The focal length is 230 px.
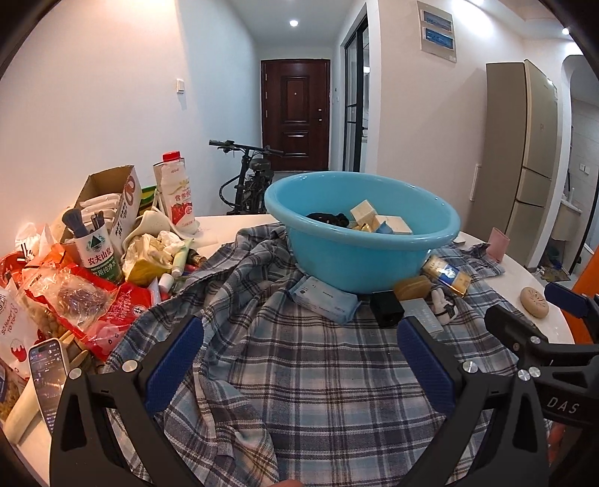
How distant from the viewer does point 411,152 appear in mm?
1397

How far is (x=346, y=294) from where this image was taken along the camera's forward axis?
0.30 metres

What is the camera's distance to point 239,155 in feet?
7.88

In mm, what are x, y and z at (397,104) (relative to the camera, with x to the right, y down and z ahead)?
(673, -990, 1225)

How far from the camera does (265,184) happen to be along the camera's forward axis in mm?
1944

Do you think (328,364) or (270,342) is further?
(270,342)

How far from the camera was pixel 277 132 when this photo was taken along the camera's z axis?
11.910 ft

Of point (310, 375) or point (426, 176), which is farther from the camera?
point (426, 176)

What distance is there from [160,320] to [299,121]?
158.67 inches

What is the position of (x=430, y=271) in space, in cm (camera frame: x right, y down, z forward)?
(21.4, 3.4, 32.8)

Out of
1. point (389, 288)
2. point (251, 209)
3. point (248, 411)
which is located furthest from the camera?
point (251, 209)

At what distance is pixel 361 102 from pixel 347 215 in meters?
2.26

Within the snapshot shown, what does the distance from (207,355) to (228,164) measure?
7.148 feet

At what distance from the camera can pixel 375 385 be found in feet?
0.65

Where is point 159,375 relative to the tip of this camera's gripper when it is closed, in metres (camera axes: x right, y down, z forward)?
(-0.050, 0.011, -0.067)

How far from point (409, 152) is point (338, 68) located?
7.535 ft

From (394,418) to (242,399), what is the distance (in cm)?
14.5

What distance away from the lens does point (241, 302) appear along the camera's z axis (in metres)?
0.29

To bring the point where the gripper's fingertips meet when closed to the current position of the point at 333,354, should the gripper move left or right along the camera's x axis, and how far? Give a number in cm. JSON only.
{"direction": "right", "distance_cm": 4.0}

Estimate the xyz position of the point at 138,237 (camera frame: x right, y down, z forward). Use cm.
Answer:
(-31.3, -2.5, 37.1)

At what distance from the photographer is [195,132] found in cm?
131.6

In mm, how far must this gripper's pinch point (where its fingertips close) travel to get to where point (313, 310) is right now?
163

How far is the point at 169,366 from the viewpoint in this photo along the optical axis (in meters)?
0.07

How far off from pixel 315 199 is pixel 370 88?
1524mm

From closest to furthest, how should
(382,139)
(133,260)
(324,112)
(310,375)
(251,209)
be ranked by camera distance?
(310,375) → (133,260) → (382,139) → (251,209) → (324,112)

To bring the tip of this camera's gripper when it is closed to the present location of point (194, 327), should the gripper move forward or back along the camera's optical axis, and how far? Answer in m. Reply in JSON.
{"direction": "back", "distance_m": 0.034}

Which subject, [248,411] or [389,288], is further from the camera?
[389,288]
